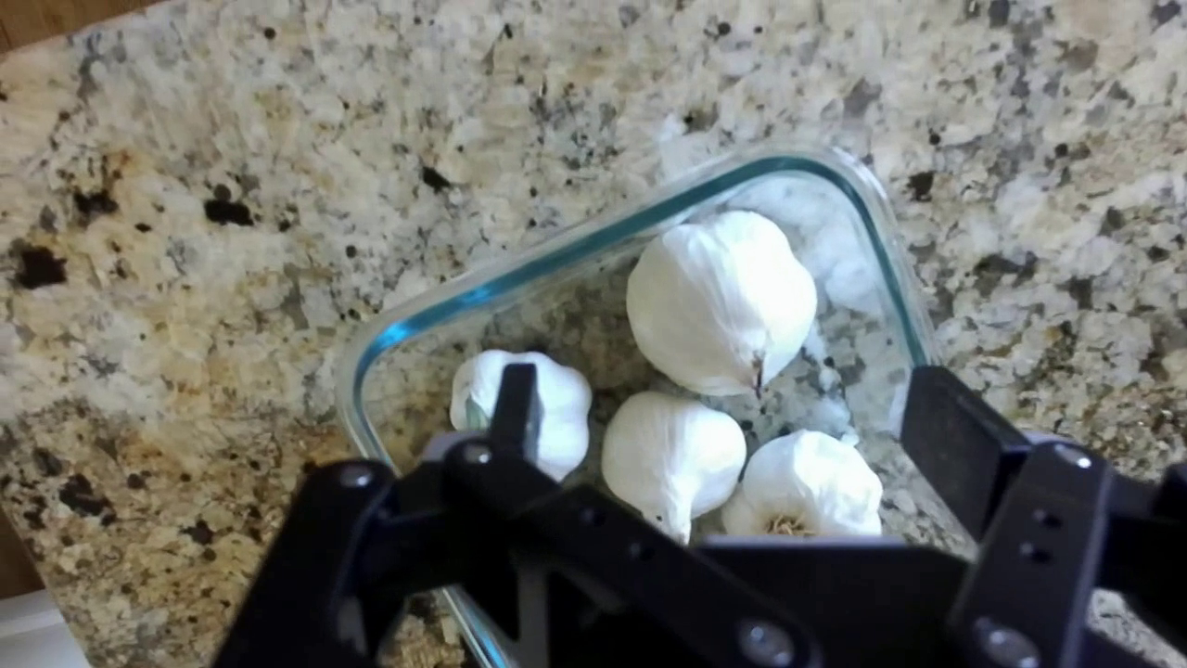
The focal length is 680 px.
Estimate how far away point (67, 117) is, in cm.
23.9
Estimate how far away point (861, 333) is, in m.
0.249
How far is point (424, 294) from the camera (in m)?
0.251
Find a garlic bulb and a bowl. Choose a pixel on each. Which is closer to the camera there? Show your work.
Garlic bulb: pixel (719, 284), depth ≈ 20.3 cm
Bowl: pixel (542, 302), depth ≈ 25.0 cm
Compare the depths: 20.3 < 25.0
Answer: garlic bulb
